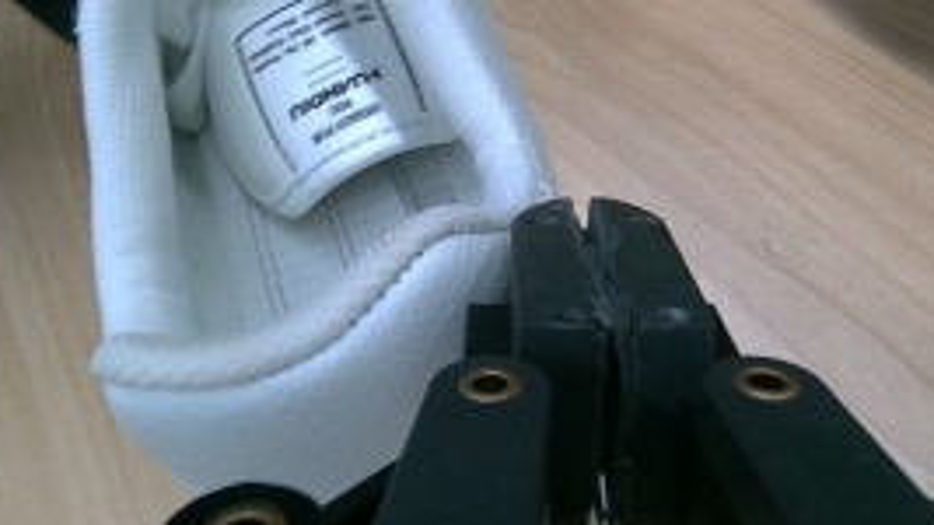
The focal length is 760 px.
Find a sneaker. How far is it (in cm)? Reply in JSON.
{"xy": [316, 155], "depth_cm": 16.5}
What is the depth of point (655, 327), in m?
0.077
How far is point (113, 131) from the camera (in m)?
0.129
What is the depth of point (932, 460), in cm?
15.2
